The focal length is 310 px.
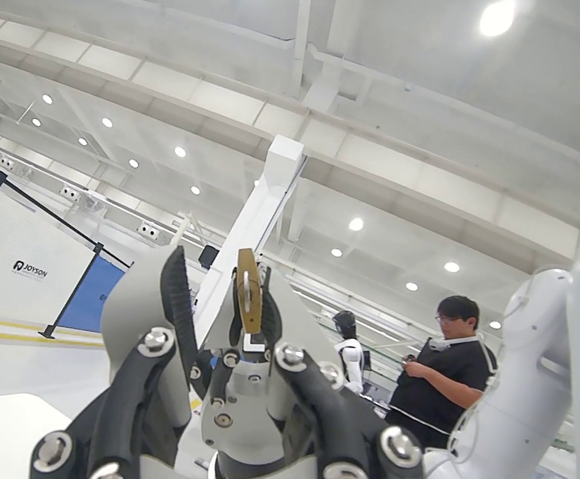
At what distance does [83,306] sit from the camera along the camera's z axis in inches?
129.73

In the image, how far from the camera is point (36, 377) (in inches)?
72.98

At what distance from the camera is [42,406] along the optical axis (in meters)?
0.523

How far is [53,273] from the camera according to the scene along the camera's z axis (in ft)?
8.801

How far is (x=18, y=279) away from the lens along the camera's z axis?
7.551 feet

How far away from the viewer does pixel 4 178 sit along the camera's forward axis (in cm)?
193.5

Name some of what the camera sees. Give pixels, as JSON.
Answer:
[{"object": "key", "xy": [249, 300]}]

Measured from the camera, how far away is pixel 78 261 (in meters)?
2.983
